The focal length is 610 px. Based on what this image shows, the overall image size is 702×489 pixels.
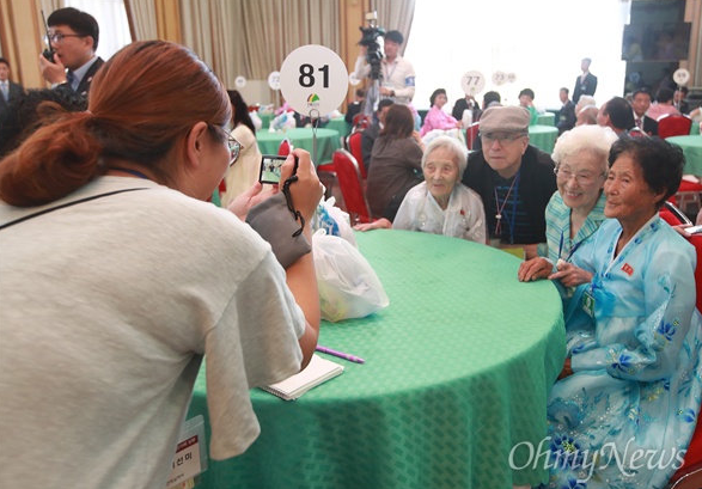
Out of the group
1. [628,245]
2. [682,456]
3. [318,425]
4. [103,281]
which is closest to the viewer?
[103,281]

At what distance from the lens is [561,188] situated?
2.25 m

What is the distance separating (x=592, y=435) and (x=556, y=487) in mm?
165

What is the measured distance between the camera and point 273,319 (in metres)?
0.82

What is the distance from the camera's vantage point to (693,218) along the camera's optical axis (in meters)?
5.16

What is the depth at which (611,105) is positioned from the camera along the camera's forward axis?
13.6ft

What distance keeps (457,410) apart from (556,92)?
10477 millimetres

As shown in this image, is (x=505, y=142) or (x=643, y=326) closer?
(x=643, y=326)

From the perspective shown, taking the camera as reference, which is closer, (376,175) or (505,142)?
(505,142)

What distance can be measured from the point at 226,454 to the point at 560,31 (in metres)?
11.1

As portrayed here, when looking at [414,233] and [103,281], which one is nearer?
[103,281]

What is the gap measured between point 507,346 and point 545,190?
1.40 metres

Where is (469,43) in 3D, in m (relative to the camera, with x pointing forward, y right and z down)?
(10.90, 2.11, -3.59)

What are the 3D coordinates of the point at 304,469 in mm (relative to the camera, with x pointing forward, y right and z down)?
(1200, -92, 442)

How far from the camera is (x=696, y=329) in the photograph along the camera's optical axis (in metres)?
1.66

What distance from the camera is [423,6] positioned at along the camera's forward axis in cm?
1095

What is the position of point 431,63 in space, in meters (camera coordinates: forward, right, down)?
(11.12, 1.46, -3.29)

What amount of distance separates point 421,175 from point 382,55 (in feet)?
11.5

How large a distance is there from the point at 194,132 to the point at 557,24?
35.7 ft

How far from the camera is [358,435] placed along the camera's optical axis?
1.20 m

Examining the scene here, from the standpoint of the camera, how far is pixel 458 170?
2.64 metres

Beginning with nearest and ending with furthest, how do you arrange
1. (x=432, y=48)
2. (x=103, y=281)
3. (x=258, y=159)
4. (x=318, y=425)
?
(x=103, y=281)
(x=318, y=425)
(x=258, y=159)
(x=432, y=48)

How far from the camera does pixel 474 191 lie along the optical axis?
2669 mm
